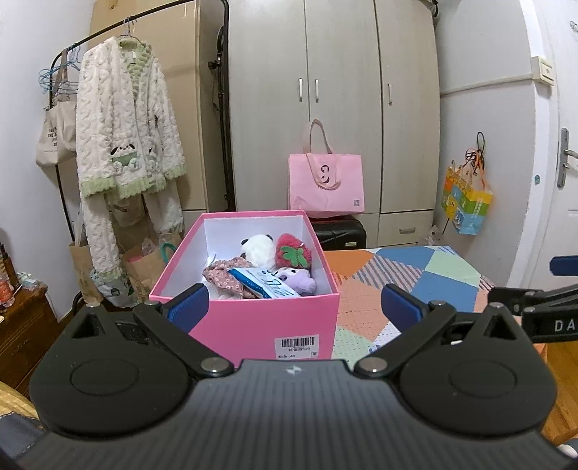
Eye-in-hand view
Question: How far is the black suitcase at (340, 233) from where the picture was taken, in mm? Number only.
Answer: 1069

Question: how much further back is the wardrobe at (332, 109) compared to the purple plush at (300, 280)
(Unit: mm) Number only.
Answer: 702

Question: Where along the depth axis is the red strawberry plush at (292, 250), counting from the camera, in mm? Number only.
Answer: 431

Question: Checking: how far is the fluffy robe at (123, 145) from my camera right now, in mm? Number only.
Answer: 798

